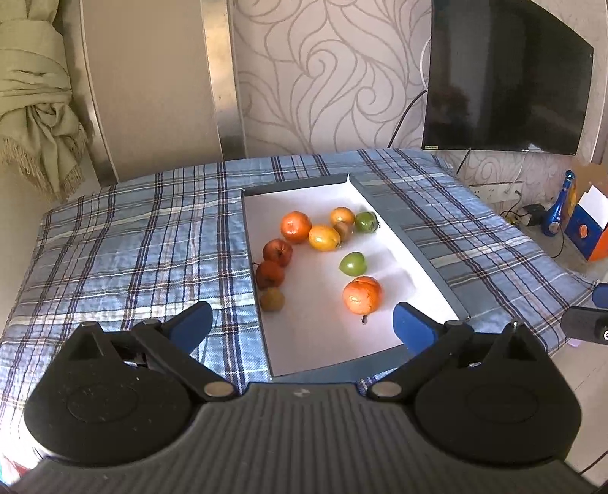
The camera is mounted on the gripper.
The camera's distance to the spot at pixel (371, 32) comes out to 53.9 cm.
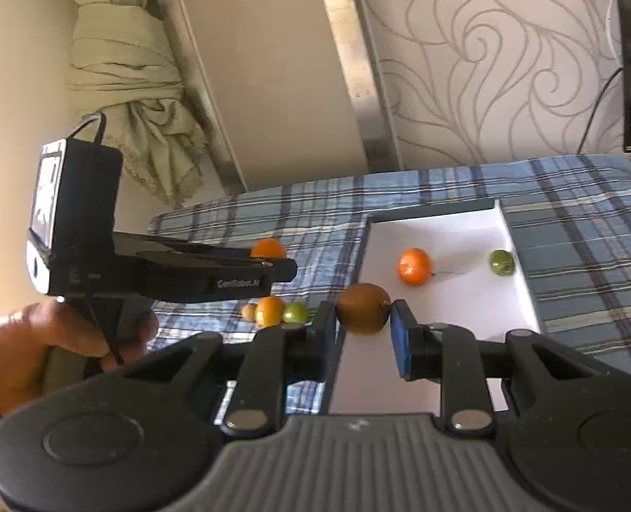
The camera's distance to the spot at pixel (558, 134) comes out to 61.1 cm.
